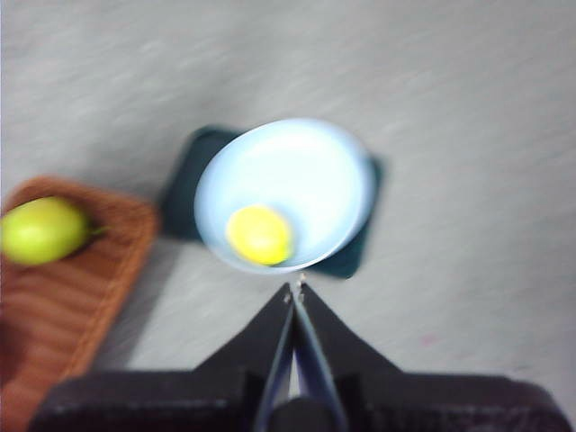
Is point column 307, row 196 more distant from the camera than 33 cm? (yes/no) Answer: Yes
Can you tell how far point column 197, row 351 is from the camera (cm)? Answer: 44.0 cm
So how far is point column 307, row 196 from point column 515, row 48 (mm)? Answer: 371 mm
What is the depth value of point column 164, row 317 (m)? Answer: 0.460 m
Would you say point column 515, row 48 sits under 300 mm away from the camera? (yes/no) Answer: No
